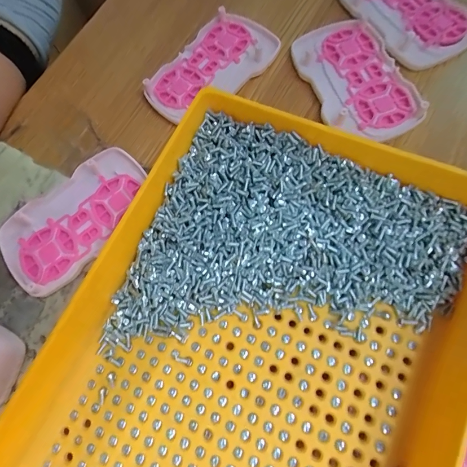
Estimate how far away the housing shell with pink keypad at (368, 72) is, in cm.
19.7
